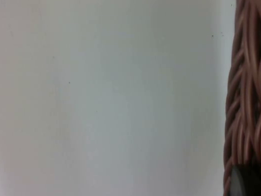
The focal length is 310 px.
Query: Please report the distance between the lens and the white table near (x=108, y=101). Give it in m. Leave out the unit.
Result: 0.252
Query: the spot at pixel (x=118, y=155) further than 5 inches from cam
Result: Yes.
